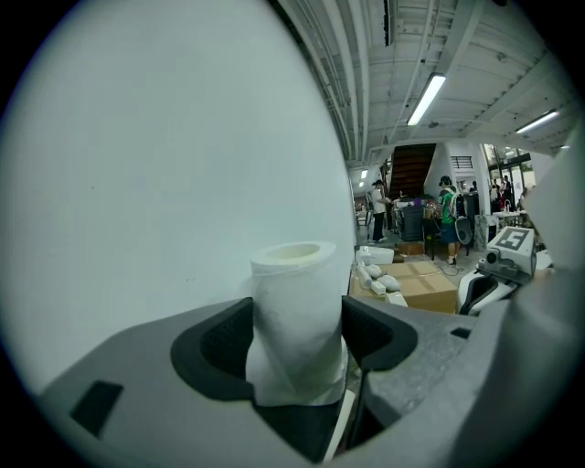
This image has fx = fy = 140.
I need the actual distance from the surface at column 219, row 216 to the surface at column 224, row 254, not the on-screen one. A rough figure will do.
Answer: 33 millimetres
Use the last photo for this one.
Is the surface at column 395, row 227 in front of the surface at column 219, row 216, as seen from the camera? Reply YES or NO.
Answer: NO
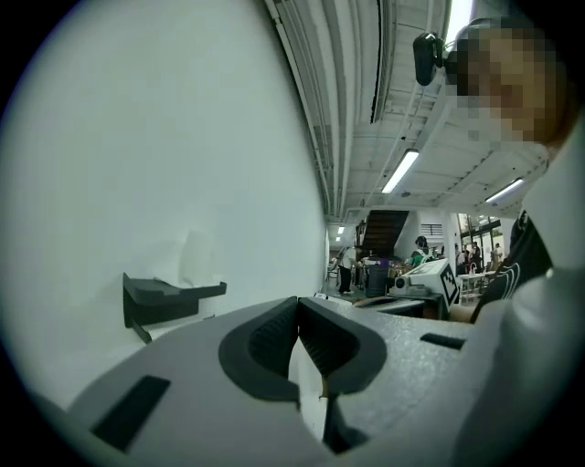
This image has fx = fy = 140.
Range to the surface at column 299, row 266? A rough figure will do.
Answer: 1275 millimetres
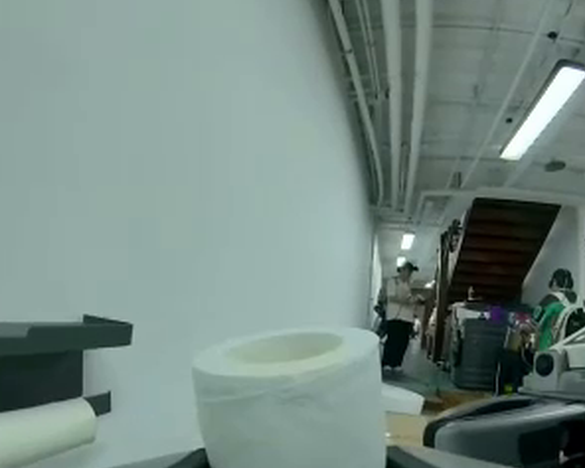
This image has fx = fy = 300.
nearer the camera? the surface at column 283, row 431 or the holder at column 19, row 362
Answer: the surface at column 283, row 431
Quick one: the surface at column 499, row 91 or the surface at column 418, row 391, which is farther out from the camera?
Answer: the surface at column 418, row 391
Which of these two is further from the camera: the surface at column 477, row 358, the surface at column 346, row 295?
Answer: the surface at column 477, row 358
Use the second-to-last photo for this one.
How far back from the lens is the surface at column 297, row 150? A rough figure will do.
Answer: 1112 millimetres
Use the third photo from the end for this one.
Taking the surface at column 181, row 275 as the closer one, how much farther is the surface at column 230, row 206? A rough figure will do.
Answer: 44 millimetres
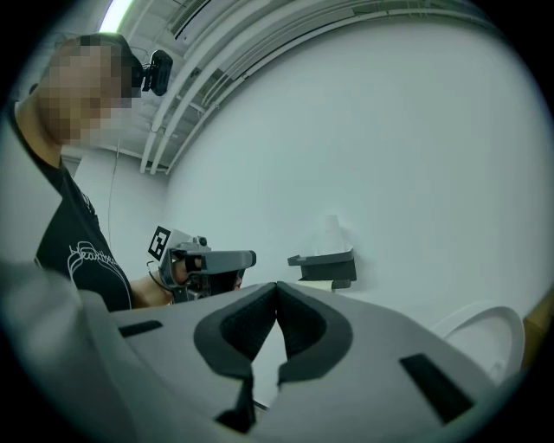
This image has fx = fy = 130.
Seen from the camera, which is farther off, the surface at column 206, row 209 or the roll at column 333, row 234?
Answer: the surface at column 206, row 209
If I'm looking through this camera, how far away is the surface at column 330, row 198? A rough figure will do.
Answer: 401 millimetres
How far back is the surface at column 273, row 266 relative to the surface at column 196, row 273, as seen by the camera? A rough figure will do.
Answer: 314 millimetres
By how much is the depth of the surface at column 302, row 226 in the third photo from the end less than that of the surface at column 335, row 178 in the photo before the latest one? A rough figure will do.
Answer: 413 millimetres
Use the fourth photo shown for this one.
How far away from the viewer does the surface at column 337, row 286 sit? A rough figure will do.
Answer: 275 millimetres
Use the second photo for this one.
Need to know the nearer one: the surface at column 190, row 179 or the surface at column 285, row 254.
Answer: the surface at column 190, row 179
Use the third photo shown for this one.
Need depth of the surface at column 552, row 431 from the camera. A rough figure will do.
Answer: 115 millimetres
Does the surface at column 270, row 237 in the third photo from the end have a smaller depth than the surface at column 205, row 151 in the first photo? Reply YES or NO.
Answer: NO
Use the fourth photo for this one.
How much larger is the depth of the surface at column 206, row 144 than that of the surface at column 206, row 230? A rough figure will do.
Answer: 234 millimetres
